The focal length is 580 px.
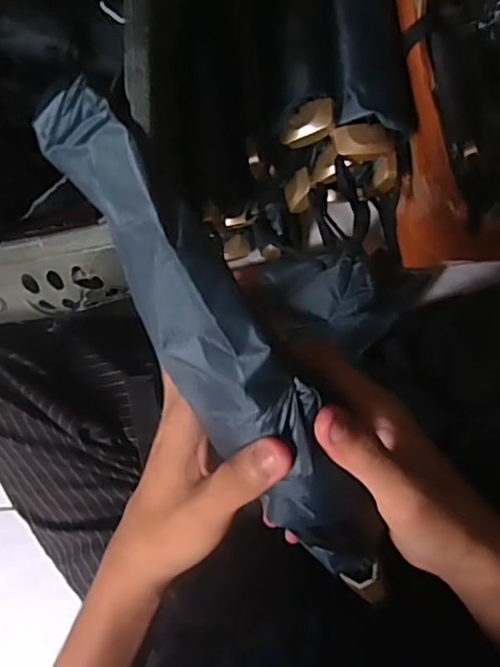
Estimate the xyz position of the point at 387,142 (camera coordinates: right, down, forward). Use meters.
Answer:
(0.112, -0.157, 0.490)

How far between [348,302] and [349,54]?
23.0cm

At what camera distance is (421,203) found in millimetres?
534

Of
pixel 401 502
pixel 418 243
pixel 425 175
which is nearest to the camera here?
pixel 401 502

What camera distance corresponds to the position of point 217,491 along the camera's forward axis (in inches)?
9.21

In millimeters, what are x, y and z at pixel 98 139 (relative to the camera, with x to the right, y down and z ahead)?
(-41, -52, 155)

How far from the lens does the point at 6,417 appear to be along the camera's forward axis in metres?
0.510

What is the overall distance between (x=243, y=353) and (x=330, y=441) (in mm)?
53

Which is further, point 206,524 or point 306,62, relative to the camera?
point 306,62

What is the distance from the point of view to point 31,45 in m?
0.469

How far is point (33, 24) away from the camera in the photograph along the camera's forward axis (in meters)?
0.460

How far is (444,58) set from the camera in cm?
48.6

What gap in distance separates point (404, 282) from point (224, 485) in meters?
0.447

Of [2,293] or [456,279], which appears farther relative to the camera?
[456,279]

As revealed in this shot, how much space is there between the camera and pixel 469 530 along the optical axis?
0.262m

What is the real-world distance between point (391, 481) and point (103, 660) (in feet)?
0.572

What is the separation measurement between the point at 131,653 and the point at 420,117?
1.447 feet

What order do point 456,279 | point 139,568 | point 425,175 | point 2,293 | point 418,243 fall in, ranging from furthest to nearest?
point 456,279, point 418,243, point 425,175, point 2,293, point 139,568

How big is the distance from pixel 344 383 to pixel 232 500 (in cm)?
8.1

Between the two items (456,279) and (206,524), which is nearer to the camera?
(206,524)

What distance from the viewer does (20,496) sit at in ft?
1.721

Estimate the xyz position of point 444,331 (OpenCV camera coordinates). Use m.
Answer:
(0.178, -0.001, 0.546)

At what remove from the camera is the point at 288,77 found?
504 mm
